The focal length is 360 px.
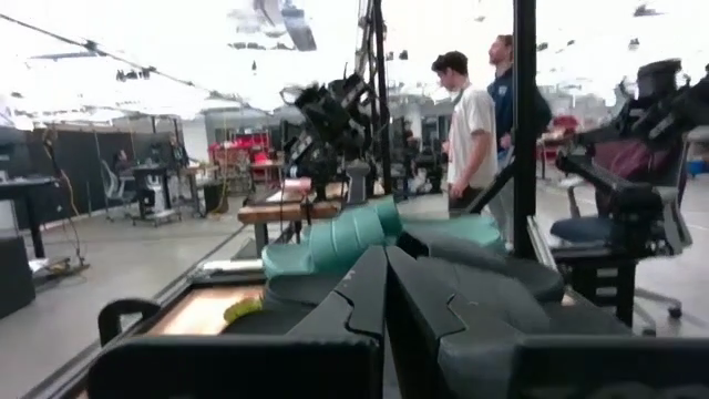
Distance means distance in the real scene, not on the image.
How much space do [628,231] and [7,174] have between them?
5015mm

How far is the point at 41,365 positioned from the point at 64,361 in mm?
129

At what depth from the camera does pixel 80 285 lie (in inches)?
132.22

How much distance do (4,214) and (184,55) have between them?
2.93 m

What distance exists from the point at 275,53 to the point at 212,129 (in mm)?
1553

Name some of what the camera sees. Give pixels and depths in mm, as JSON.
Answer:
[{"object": "ceiling", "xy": [132, 44], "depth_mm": 4960}]

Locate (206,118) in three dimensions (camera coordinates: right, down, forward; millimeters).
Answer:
(-2378, -1334, 5646)

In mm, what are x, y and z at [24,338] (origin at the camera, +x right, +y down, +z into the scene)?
(-2308, 946, 2470)

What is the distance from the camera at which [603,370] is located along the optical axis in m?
0.04

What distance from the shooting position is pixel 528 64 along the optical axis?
0.71 m

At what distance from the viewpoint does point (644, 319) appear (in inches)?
82.99

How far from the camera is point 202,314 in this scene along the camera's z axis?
2.173 ft

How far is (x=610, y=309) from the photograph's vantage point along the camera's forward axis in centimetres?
80.4

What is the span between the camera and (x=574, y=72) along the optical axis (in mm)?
5023

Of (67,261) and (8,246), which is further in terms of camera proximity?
(67,261)

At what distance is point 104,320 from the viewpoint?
0.62m

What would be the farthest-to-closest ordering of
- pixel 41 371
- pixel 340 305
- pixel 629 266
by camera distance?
pixel 41 371 > pixel 629 266 > pixel 340 305

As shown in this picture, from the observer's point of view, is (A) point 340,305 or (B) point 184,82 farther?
(B) point 184,82
